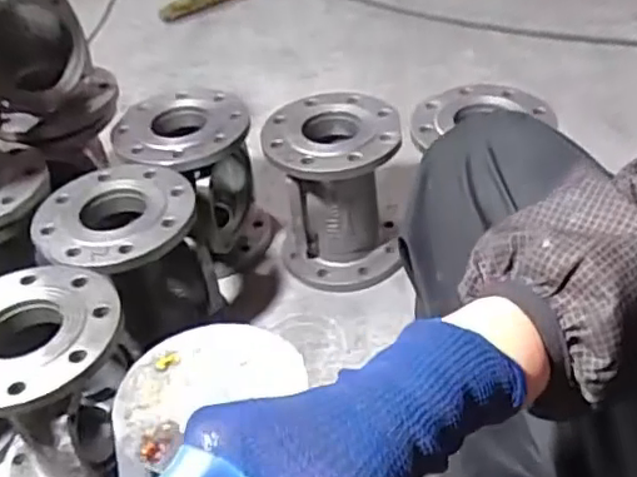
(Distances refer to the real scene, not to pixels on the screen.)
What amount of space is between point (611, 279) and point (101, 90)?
952mm

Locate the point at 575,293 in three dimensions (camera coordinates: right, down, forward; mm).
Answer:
(108, 23, 291)

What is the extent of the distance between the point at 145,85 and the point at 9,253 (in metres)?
0.983

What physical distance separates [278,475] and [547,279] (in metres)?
0.141

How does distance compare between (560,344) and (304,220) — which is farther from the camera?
(304,220)

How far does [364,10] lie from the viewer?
1.934 meters

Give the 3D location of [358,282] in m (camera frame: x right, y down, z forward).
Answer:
(0.063, 0.068, 1.086)

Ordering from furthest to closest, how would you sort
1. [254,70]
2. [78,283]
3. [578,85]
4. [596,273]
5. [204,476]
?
[254,70], [578,85], [78,283], [596,273], [204,476]

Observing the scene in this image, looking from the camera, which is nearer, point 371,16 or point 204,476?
point 204,476

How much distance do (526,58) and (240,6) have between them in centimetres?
73.5

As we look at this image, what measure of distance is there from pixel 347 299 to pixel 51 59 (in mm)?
578

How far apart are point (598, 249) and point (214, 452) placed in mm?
174

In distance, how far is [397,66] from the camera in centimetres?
177.8

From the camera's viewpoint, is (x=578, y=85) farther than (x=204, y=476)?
Yes

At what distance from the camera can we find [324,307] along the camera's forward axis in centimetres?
106.9

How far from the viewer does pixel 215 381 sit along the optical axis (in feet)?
2.119

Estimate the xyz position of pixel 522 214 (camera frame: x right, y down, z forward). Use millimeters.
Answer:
(97, -11, 330)

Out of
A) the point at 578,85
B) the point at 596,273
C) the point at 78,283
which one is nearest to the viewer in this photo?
the point at 596,273

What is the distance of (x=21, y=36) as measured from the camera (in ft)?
3.428

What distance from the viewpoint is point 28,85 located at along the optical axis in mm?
1037

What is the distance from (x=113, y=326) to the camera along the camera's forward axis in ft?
2.435

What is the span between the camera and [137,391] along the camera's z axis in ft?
2.107

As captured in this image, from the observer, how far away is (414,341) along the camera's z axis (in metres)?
0.293
